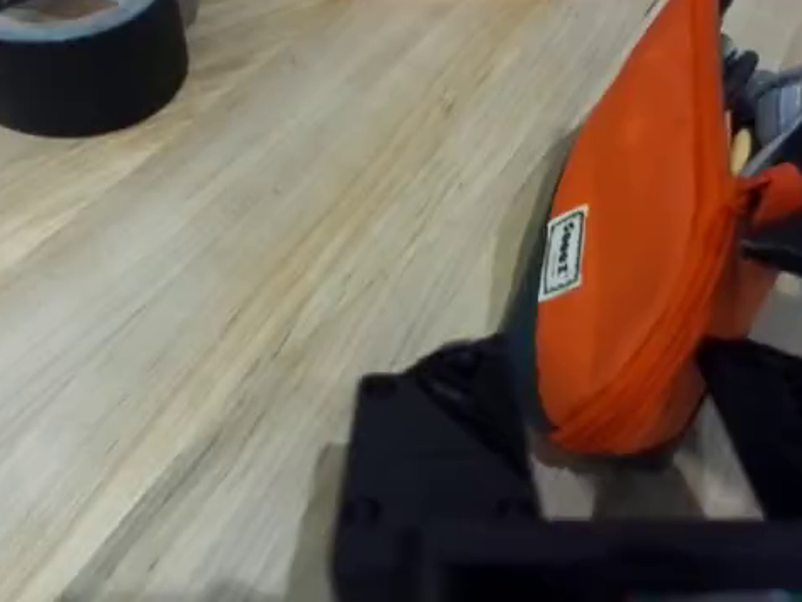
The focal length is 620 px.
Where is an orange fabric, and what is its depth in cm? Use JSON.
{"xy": [667, 288], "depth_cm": 18.6}
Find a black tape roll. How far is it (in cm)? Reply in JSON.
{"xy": [73, 78], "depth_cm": 22.8}
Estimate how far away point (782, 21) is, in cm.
42.8
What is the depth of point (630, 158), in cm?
22.2
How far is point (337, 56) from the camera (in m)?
0.308
